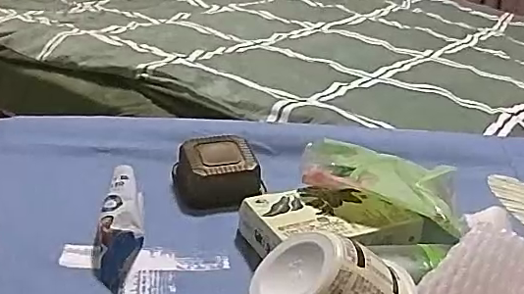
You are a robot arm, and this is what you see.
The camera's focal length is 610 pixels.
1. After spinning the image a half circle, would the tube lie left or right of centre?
right
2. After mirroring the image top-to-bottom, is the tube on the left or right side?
left
